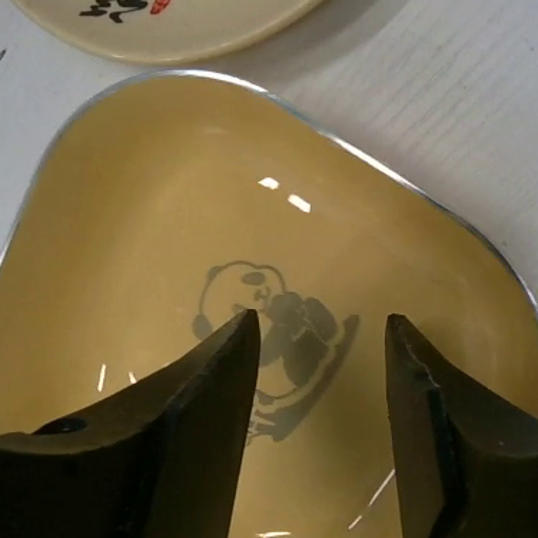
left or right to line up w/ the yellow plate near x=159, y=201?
Left
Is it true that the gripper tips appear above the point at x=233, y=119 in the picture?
No
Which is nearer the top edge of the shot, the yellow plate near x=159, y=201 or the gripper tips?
The yellow plate near x=159, y=201
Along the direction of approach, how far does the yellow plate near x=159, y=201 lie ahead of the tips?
0.037m
